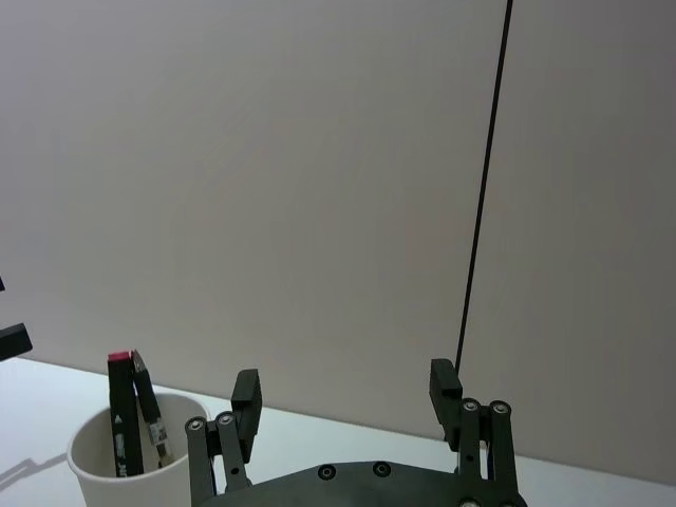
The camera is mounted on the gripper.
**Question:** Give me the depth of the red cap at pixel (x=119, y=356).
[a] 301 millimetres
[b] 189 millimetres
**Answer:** a

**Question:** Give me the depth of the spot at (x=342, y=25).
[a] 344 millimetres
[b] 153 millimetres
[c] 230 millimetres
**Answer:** a

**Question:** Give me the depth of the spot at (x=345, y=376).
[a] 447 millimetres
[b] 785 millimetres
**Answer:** a

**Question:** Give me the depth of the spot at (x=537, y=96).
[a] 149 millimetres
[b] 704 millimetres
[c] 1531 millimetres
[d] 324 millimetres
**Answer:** d

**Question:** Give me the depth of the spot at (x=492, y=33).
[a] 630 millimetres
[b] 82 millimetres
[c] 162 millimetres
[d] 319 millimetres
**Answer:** d

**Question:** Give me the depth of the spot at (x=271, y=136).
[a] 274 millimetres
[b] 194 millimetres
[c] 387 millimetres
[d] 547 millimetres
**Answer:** c

